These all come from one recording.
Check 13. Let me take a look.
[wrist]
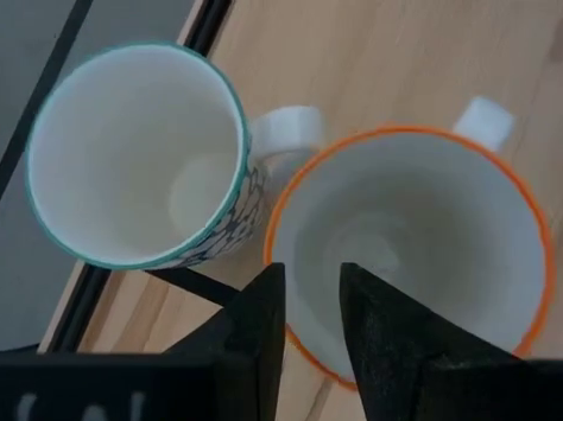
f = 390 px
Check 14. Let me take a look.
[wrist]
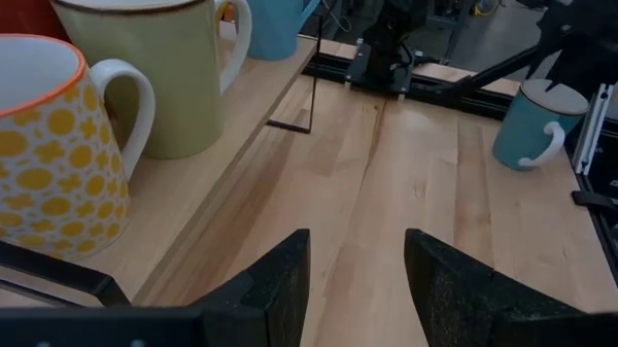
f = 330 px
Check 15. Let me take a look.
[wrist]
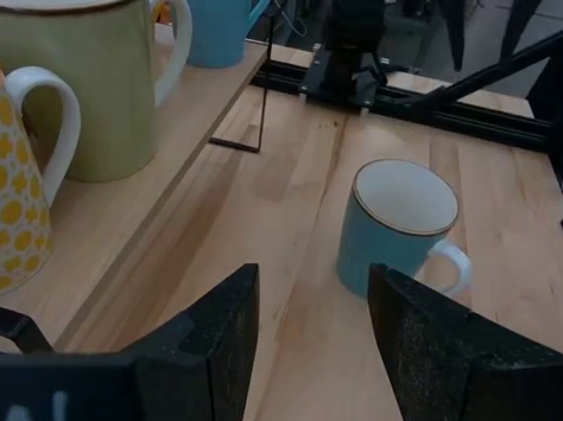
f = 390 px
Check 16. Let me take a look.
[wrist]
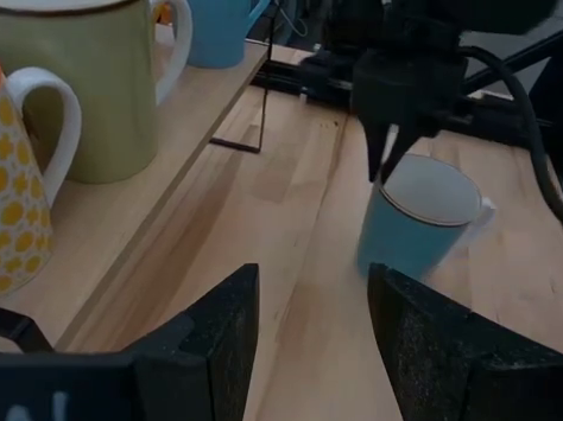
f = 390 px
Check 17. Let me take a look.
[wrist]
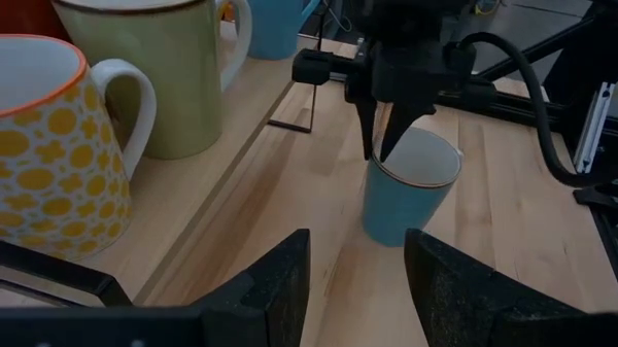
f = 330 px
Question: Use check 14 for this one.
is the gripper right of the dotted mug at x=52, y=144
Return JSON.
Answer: {"estimate": true}

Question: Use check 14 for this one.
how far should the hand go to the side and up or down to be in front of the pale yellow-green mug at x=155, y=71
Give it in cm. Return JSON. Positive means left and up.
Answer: {"left_cm": 12, "up_cm": 5}

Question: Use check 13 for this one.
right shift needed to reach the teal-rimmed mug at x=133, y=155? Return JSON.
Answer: {"estimate": false}

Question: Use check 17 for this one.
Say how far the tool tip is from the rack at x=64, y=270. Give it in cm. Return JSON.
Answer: {"estimate_cm": 15}

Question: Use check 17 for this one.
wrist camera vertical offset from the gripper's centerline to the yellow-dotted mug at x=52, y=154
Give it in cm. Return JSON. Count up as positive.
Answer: {"up_cm": 2}

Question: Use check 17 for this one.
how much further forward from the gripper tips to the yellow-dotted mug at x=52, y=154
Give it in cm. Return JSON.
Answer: {"estimate_cm": 5}

